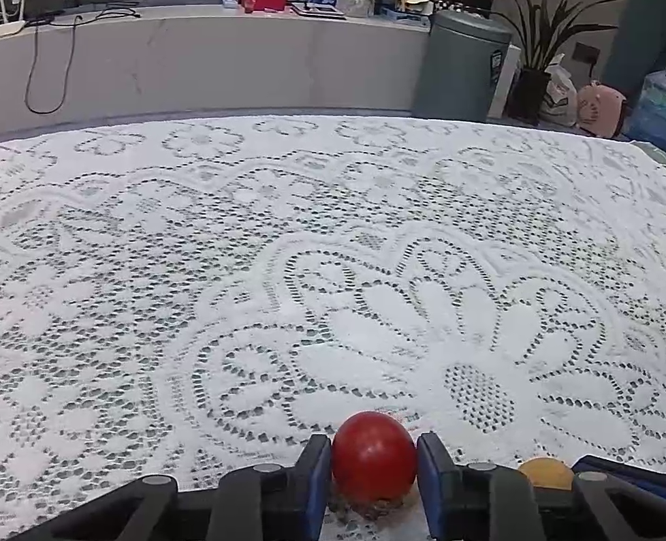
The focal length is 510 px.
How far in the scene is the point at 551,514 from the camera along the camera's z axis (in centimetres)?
8.2

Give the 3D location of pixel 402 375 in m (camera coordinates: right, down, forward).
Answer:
(0.028, 0.042, 0.203)

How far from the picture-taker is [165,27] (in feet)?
4.283

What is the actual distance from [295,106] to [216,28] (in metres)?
0.377

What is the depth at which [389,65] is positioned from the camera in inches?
62.89

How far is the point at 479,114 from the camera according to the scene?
61.13 inches

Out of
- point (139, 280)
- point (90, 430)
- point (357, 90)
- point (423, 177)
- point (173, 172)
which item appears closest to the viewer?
point (90, 430)

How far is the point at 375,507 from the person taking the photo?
0.154 meters

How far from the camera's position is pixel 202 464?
159 mm

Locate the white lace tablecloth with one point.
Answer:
(240, 280)

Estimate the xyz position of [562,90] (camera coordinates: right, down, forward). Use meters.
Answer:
(0.941, -0.785, 1.897)

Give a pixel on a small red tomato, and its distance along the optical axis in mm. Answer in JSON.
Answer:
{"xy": [374, 449], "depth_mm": 139}

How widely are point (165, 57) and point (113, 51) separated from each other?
160mm

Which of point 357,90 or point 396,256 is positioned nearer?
point 396,256

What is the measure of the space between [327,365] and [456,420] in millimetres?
56

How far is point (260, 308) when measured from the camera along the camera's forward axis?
0.225m

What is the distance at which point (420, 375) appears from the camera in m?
0.203

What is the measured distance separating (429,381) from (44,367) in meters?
0.159

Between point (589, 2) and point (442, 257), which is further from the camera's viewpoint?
point (589, 2)
